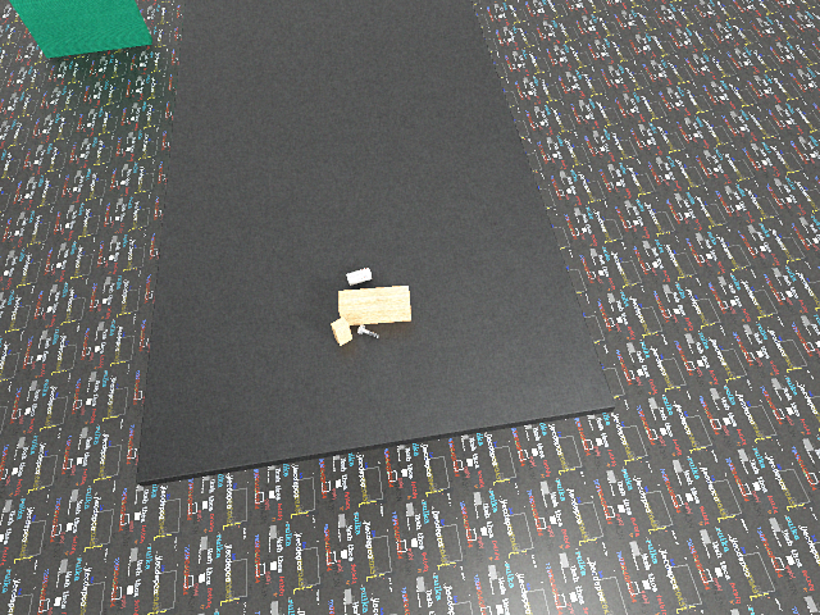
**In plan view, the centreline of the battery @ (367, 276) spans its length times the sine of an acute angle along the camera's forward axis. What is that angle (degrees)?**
19°

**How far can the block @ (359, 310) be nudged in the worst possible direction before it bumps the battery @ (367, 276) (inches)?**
1.8 in

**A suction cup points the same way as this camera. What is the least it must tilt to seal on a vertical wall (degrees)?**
58°

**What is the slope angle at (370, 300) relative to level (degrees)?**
0°

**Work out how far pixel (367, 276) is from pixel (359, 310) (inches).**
4.4 in

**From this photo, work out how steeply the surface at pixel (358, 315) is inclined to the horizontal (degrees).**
89°

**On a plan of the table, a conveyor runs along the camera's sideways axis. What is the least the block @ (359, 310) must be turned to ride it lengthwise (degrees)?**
4°

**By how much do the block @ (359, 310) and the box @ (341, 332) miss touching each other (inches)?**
0.6 in

